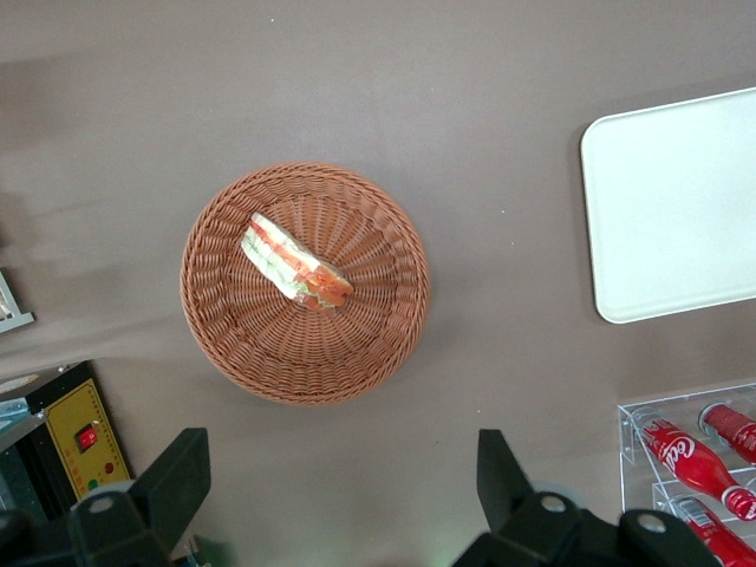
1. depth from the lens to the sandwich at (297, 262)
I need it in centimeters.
47.3 centimeters from the camera.
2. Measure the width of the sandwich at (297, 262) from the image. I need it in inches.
Close to 2.1 inches.
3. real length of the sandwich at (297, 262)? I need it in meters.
0.146 meters end to end.
